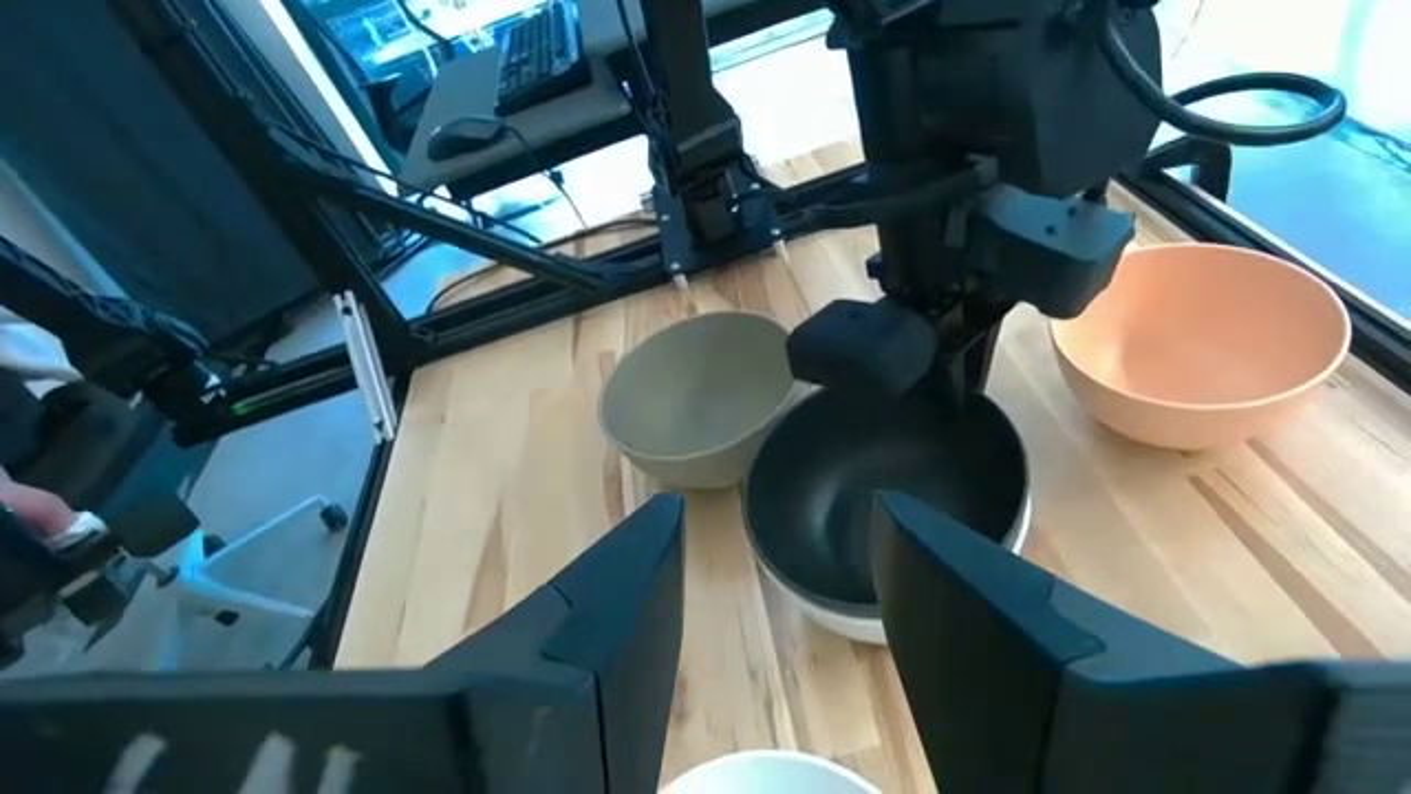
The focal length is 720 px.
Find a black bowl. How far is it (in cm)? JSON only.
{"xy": [849, 448], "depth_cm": 44.3}
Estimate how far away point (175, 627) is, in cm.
168.1
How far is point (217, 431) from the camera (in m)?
0.808
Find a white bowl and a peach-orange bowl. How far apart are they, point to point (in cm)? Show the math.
White bowl: at (772, 762), depth ≈ 31.4 cm
Peach-orange bowl: at (1202, 349), depth ≈ 47.1 cm
Offset across the image ≈ 35.4 cm
Depth offset = 47.1 − 31.4 = 15.7 cm
Distance = √(offset across the image² + depth offset²) = √(35.4² + 15.7²) = 38.7 cm
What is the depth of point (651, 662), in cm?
7.9
